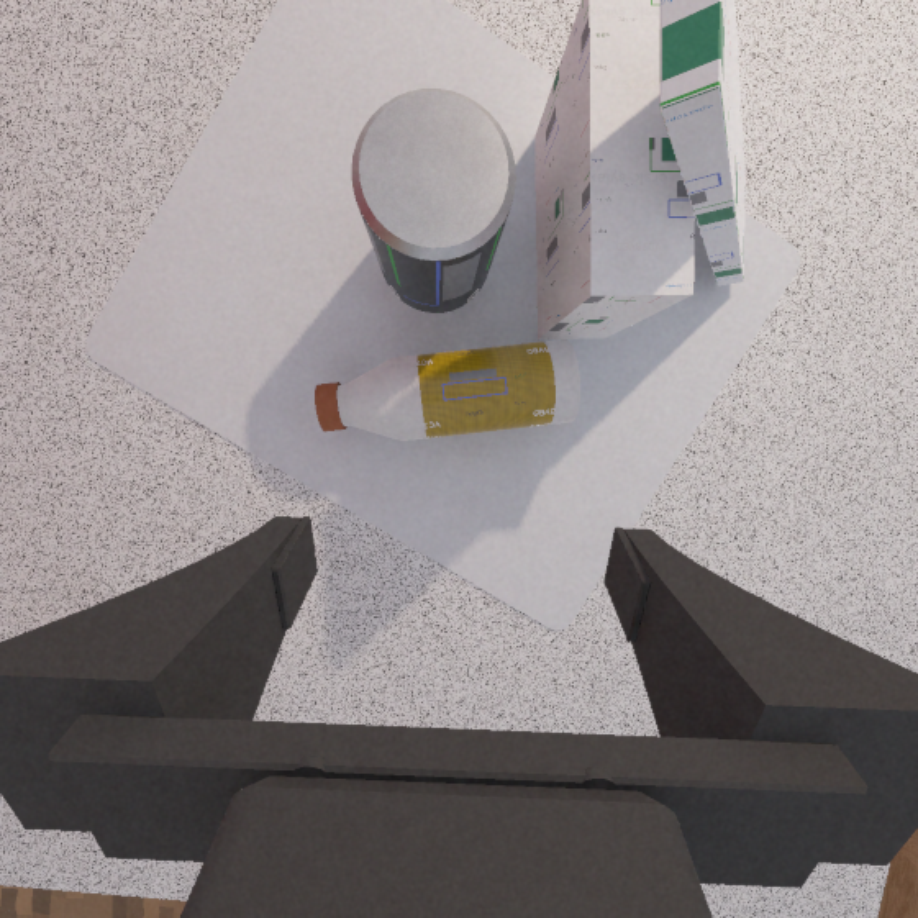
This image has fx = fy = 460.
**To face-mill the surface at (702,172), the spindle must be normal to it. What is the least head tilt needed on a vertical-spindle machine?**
90°.

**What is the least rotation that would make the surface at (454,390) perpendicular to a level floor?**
90°.

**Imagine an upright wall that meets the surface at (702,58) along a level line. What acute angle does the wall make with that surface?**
54°.

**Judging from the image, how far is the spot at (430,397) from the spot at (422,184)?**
4.2 in.

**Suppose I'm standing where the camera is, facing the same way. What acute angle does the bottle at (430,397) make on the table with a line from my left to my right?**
6°.

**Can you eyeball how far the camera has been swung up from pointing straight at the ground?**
5°.

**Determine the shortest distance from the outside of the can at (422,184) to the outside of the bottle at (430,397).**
1.2 in.

